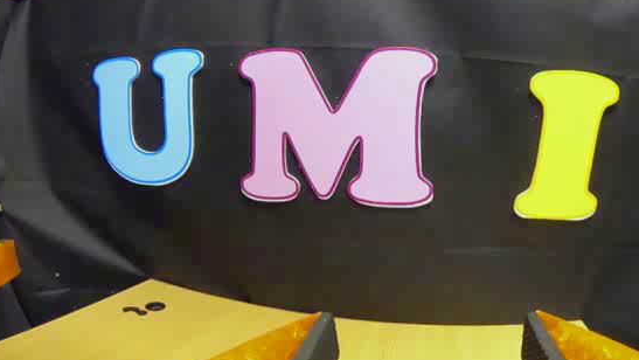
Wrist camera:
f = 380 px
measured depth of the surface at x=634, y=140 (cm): 48.1
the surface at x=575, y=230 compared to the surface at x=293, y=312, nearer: surface at x=575, y=230
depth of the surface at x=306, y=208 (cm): 71.2
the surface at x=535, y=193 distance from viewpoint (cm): 56.4
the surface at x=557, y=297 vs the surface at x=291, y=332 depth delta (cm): 47.7
